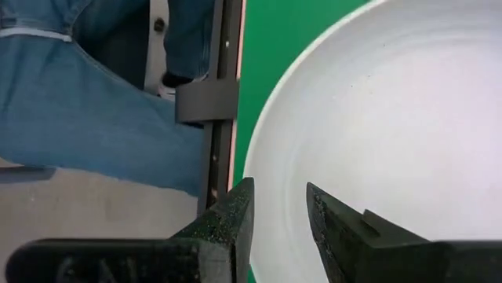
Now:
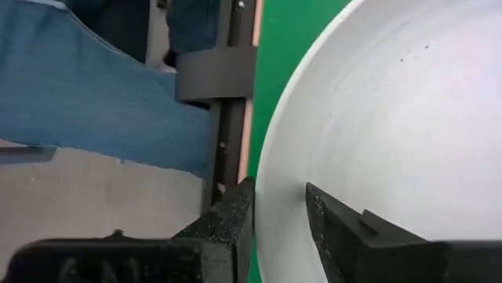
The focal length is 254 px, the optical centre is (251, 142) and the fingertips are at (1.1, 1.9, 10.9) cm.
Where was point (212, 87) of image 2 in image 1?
[206, 111]
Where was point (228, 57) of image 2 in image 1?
[217, 88]
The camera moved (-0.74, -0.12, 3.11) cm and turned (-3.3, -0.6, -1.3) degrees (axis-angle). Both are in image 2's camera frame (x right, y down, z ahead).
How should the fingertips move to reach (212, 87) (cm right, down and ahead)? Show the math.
In image 1: (206, 111)
Lens distortion: small
Without the rotation = (206, 111) rotated by (3.3, 0.6, 1.3) degrees = (209, 95)
Disparity in y = 95 - 87 = 8 px, too small to triangulate
Depth by eye ~ 14.0 cm
Right of the camera = (x - centre x) * depth / focal length = (212 - 251) * 14.0 / 254 = -2.1 cm
Down from the camera = (y - centre y) * depth / focal length = (87 - 142) * 14.0 / 254 = -3.0 cm
Offset = (right, down, depth) - fingertips = (-2.1, -3.0, 14.0) - (1.1, 1.9, 10.9) = (-3.2, -4.9, 3.1) cm
Between the fingers? no
